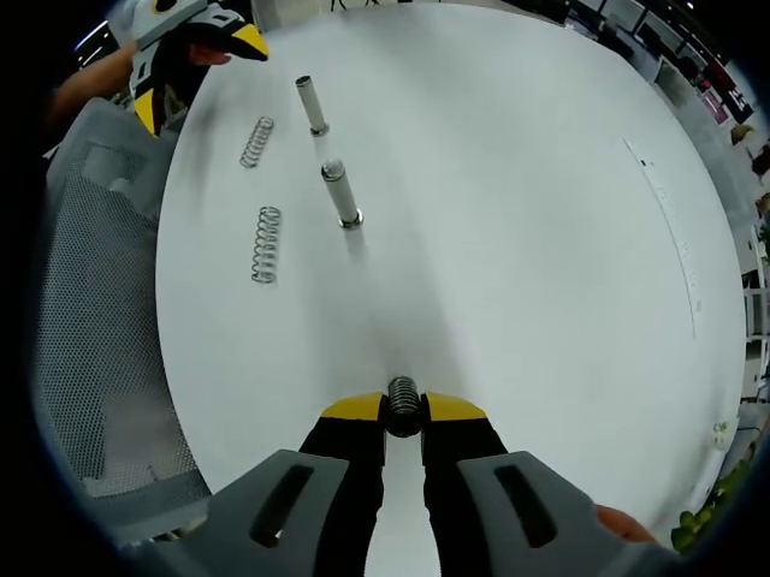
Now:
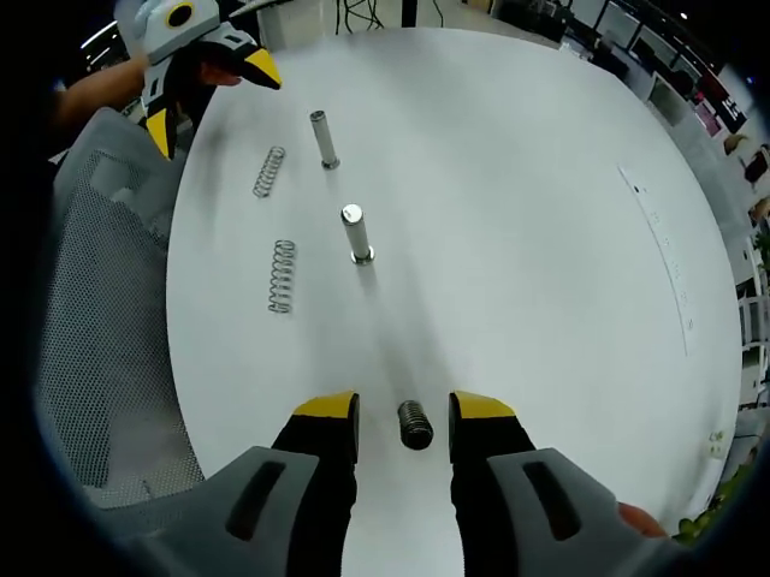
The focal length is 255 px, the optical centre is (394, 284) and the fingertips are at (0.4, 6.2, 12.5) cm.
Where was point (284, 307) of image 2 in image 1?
[268, 276]
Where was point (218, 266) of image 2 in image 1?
[204, 239]
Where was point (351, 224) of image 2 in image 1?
[333, 180]
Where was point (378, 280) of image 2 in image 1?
[367, 245]
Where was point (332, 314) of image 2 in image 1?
[318, 282]
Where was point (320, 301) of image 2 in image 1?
[305, 268]
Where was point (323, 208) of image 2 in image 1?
[310, 174]
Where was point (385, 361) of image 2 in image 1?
[375, 332]
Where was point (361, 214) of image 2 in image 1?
[343, 169]
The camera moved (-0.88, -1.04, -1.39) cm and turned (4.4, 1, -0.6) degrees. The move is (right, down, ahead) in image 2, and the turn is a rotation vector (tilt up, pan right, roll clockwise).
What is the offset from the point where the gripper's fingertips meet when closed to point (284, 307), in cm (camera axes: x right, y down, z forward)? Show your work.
Same point in image 1: (268, 276)
Lens distortion: too large to triangulate
Depth ≈ 17.2 cm
Right of the camera ≈ -7.9 cm
Down from the camera ≈ 1.7 cm
Offset = (right, down, depth) − fingertips = (-7.9, 1.7, 17.2) − (0.4, 6.2, 12.5) = (-8.3, -4.5, 4.7) cm
Is that point where the fingertips would close? no
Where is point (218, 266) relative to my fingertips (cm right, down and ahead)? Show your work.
Same point in image 1: (204, 239)
Lens distortion: too large to triangulate
Depth ≈ 18.1 cm
Right of the camera ≈ -15.1 cm
Down from the camera ≈ -1.5 cm
Offset = (right, down, depth) − fingertips = (-15.1, -1.5, 18.1) − (0.4, 6.2, 12.5) = (-15.5, -7.7, 5.6) cm
Is that point where the fingertips would close? no
